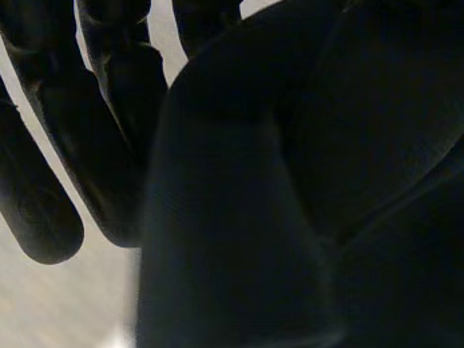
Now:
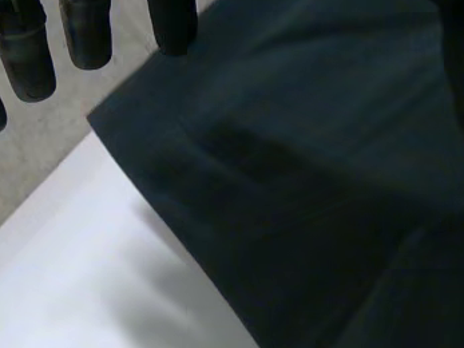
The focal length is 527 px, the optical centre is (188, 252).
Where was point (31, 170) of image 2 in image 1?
[120, 308]
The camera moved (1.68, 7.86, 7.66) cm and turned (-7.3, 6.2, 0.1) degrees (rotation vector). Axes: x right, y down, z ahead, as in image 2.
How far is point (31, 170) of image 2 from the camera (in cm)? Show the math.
Same point in image 1: (120, 308)
Lens distortion: small
With the camera's turn undone = (120, 308) rotated by (7.3, -6.2, -0.1) degrees = (61, 241)
Shift in y = 241 − 170 = 71 px
Pixels from centre = 241 − 252 = -11 px
Depth = (focal length × move down − pixels from centre × move ahead) ÷ shift = (527 × 7.86 − (-11) × 7.66) ÷ 71 = (4142.22 − (-84.26)) ÷ 71 = 4226.48 ÷ 71 = 59.5 cm
